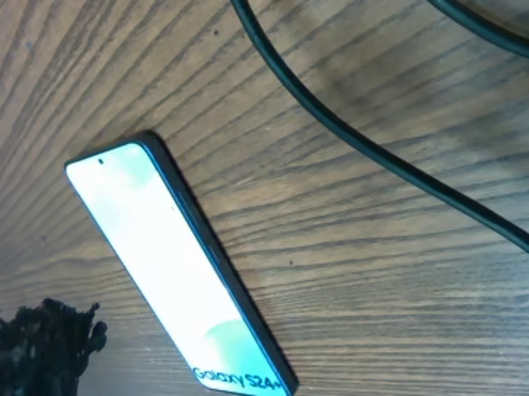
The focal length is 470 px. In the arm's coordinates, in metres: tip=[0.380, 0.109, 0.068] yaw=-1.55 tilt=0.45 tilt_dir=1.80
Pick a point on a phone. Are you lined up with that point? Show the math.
Phone: pixel (124, 176)
Going straight down, the gripper lands at: (411, 173)
Gap right in the picture: about -0.137 m
Gap up in the picture: about -0.042 m
Picture right, in the arm's axes = (cos(yaw), sin(yaw)) = (cos(-1.55), sin(-1.55)) = (0.021, -1.000)
Picture up, in the arm's axes = (-sin(yaw), cos(yaw)) = (1.000, 0.021)
Move = gap right * picture right + gap up * picture up = -0.137 * (0.021, -1.000) + (-0.042) * (1.000, 0.021) = (-0.045, 0.136) m
Goal = tip + move = (0.380, 0.109) + (-0.045, 0.136) = (0.335, 0.245) m
Length of the move = sqrt((-0.045)^2 + 0.136^2) = 0.143 m
Lined up (within 0.02 m)? 0.143 >= 0.02, so no
